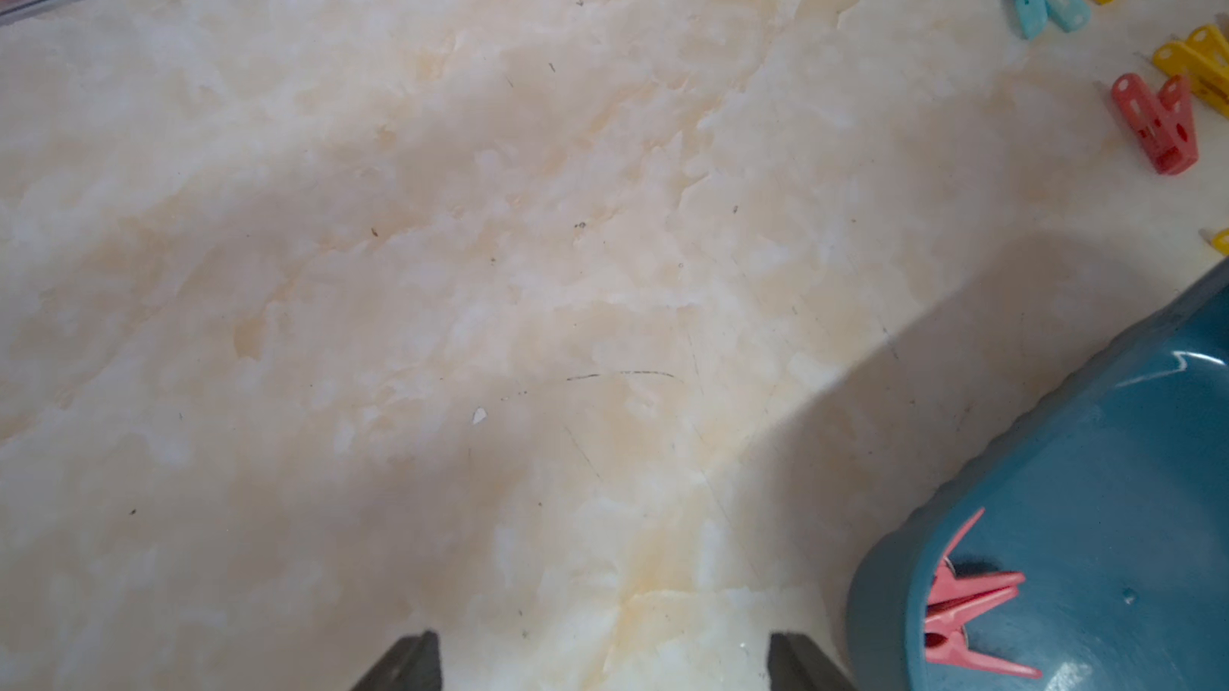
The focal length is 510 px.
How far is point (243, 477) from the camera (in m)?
0.207
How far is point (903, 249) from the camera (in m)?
0.246
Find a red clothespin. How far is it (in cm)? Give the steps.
Pixel: (1160, 117)
Edge pixels: (1150, 89), (1161, 174)
Span in pixels = √((1161 - 1150)² + (174 - 89)²) = 86 px
True span ≈ 4.2 cm
Distance = focal length · true span / span in pixels = 510 · 4.2 / 86 = 24.9 cm
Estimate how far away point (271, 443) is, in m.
0.211
